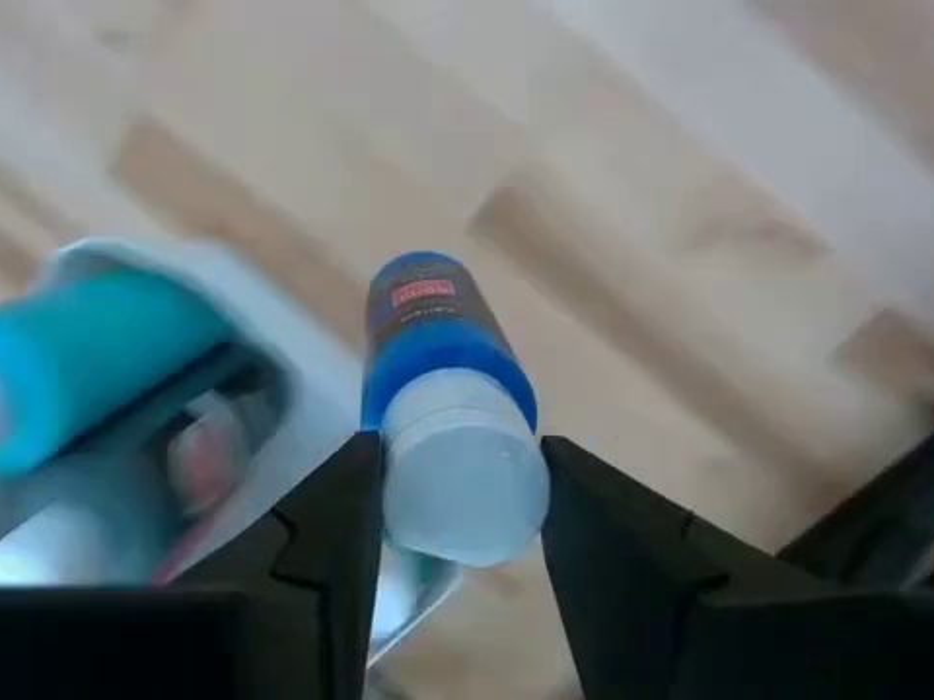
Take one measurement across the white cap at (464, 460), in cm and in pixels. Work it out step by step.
Physical span ≈ 3.2 cm
Edges: (463, 370), (467, 562)
Span in pixels = √((467 - 463)² + (562 - 370)²) = 192 px
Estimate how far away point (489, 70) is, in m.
0.261
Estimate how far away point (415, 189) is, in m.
0.280
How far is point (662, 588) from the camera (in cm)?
6.3
